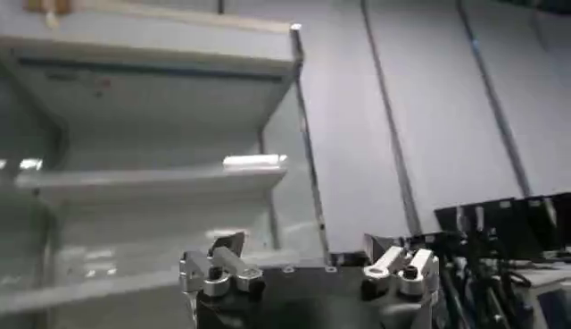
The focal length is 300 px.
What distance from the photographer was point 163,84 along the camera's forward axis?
1.13m

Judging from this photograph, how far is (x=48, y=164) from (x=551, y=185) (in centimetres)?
360.5

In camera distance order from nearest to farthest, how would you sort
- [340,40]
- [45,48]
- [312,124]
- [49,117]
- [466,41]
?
[45,48] < [49,117] < [312,124] < [340,40] < [466,41]

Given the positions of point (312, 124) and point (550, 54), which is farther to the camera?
point (550, 54)

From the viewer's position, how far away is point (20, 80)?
0.97 m

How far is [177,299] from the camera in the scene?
1212 mm

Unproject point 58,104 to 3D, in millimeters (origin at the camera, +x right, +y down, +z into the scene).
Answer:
(-892, -250, 1141)

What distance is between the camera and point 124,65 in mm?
995

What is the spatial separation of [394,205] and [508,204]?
64.0 centimetres

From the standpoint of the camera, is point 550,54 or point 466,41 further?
point 550,54

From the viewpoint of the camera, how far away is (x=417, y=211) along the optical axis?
6.779 ft

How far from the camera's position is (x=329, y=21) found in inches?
89.14

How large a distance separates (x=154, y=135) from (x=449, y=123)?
223.8cm

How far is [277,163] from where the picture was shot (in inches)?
46.85

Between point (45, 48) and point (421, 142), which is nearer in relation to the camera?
point (45, 48)

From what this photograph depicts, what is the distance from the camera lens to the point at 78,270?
1142 mm

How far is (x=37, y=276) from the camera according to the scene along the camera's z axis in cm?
103.4

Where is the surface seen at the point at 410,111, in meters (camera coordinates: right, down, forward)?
(0.981, -0.448, 2.315)

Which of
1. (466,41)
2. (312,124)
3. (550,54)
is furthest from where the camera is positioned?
(550,54)

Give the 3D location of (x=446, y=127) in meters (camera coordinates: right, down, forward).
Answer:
(1.314, -0.334, 2.404)

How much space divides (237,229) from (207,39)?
83.3 cm

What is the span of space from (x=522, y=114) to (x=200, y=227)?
3.08m

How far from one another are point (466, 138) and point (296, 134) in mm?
1967
